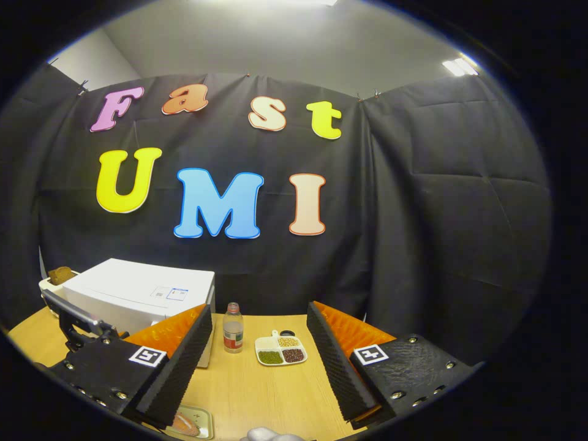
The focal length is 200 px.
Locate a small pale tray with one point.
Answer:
[193,422]

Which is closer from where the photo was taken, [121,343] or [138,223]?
[121,343]

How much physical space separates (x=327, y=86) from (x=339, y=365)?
135.8 centimetres

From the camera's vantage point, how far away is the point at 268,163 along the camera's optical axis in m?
0.790

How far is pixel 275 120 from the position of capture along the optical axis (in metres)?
0.811

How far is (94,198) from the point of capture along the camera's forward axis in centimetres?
51.9

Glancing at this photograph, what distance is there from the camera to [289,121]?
2.717 feet

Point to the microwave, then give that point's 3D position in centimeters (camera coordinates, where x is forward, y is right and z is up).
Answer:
[141, 294], at (32.7, -35.3, -20.3)

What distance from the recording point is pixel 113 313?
241 millimetres

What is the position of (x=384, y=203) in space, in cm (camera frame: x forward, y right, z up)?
(78.3, 39.9, 8.6)

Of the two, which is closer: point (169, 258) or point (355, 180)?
point (169, 258)

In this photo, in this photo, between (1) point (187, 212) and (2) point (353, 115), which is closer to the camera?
(1) point (187, 212)

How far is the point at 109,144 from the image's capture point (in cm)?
53.0

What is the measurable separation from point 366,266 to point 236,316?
1.971 ft

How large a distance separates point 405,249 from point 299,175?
1.859 ft

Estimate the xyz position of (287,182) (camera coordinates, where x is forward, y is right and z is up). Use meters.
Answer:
(0.813, -0.024, 0.184)

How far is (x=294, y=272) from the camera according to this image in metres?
0.809

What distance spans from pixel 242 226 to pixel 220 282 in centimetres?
27.7

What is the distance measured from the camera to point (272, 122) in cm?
80.5
